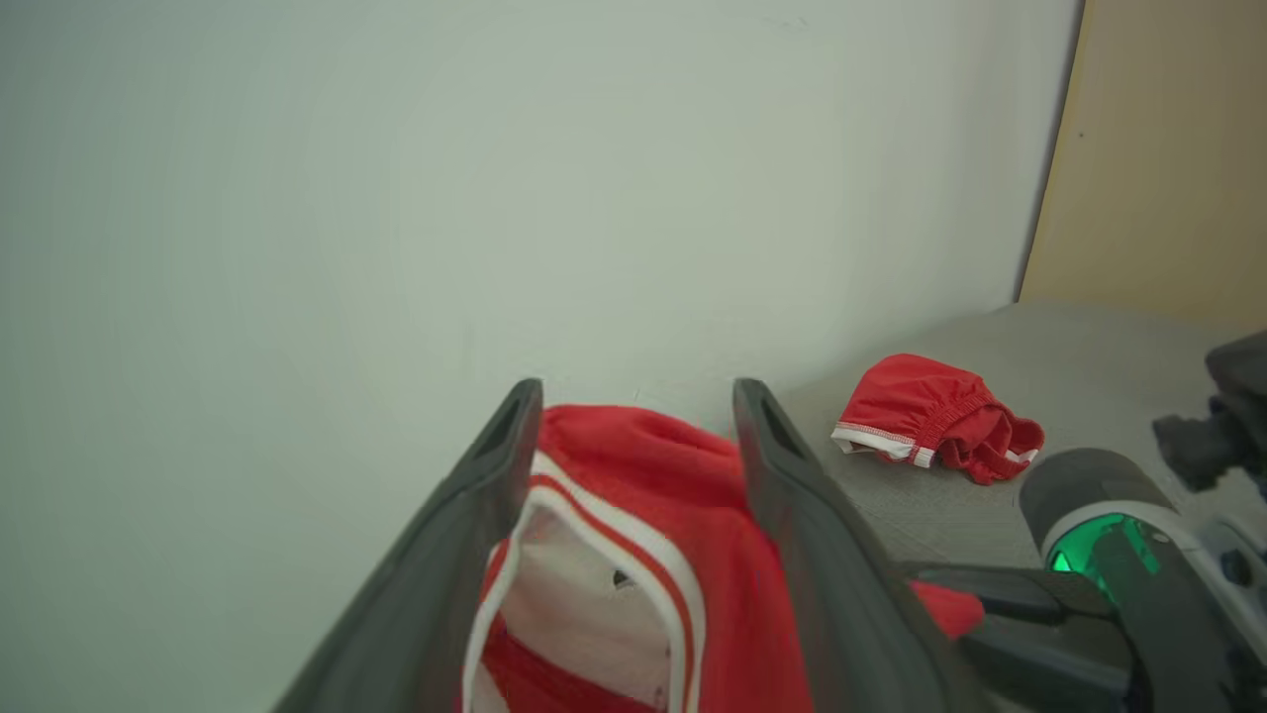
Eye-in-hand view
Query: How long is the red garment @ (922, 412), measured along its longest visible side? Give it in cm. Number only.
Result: 19.8
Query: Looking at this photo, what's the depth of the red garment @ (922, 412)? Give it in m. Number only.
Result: 0.481
